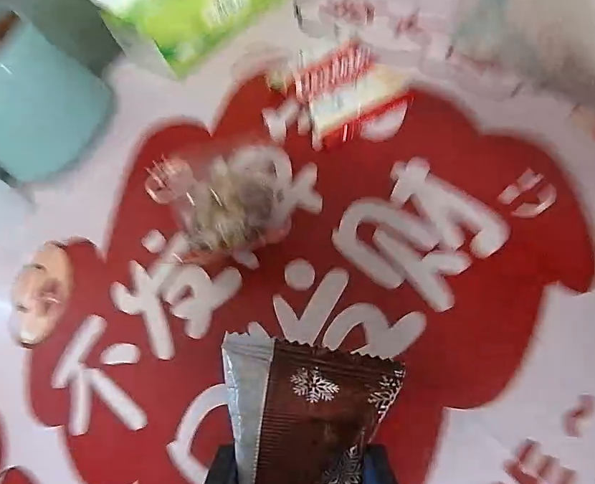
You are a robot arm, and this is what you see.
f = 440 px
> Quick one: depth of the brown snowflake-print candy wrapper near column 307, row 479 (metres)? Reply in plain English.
Relative to the camera, the brown snowflake-print candy wrapper near column 307, row 479 sits at a depth of 0.099 metres.
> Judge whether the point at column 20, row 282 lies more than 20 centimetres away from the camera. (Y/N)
Y
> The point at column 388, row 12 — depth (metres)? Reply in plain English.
The distance between the lens and the point at column 388, row 12 is 0.318 metres.
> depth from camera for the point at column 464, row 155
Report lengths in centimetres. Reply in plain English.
The point at column 464, row 155 appears at a camera distance of 23.7 centimetres.
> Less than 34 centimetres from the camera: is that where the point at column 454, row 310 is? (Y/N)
Y
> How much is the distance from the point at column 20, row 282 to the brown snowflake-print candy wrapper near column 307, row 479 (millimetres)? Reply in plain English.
From the point at column 20, row 282 to the brown snowflake-print candy wrapper near column 307, row 479 it is 294 millimetres.
